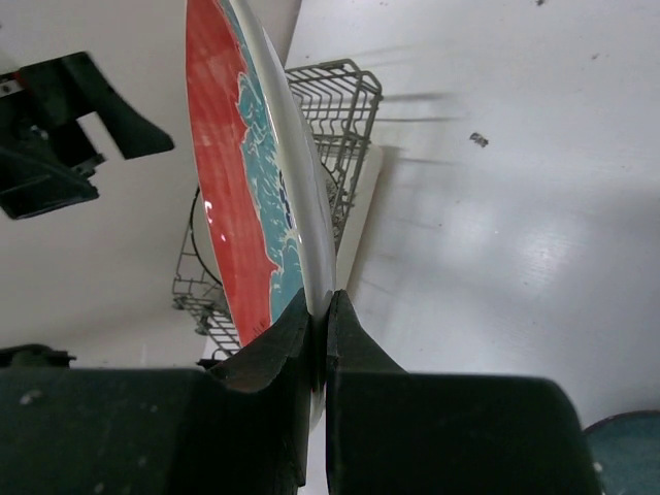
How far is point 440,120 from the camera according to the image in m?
0.552

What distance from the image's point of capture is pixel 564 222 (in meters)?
0.413

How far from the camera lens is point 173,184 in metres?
0.836

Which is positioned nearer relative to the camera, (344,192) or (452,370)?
(452,370)

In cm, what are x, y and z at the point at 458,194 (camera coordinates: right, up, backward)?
(15.2, 6.4, -51.4)

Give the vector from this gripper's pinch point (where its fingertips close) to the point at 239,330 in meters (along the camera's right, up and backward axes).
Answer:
(-0.060, -0.038, -0.120)

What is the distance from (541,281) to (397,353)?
8.48 inches

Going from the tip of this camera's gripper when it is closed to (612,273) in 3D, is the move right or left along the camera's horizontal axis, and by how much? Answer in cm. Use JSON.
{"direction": "right", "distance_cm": 26.1}

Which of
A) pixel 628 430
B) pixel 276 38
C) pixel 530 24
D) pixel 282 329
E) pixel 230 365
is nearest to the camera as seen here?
pixel 230 365

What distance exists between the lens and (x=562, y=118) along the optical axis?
1.409 ft

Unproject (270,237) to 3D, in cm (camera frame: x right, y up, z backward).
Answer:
(-3.5, 0.3, -20.8)

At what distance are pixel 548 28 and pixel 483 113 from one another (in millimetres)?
112

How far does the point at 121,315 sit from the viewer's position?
835 mm

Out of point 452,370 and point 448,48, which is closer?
point 452,370

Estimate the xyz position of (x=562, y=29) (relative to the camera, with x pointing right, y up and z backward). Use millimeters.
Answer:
(248, 238, -443)

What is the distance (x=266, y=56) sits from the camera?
11.8 cm

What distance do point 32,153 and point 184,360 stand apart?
29.55 inches

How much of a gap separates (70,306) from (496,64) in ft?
2.745

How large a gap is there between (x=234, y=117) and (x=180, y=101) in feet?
2.222

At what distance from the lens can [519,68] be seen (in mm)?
476

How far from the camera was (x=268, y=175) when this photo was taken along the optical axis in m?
0.192

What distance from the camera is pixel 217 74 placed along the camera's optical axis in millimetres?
215

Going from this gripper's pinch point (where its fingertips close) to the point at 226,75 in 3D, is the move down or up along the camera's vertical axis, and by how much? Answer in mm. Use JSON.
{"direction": "up", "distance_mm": 106}

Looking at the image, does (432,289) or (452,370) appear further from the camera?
(432,289)

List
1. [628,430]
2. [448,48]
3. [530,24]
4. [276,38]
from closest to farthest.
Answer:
[628,430]
[530,24]
[448,48]
[276,38]

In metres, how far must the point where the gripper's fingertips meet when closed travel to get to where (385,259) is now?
0.448

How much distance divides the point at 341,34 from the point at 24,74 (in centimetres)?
56.0
